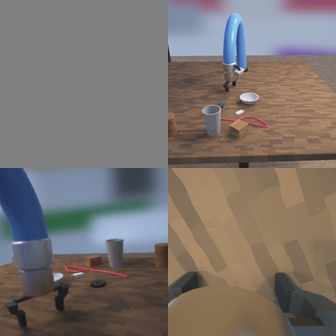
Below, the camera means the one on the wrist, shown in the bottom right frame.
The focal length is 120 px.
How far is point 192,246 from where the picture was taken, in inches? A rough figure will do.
Its depth is about 4 in.
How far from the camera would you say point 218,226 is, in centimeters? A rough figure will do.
Roughly 10 cm from the viewpoint.
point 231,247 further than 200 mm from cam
no
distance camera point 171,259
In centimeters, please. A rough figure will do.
That's 11 cm.
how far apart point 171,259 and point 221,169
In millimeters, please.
It's about 89 mm.
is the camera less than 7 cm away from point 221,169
no
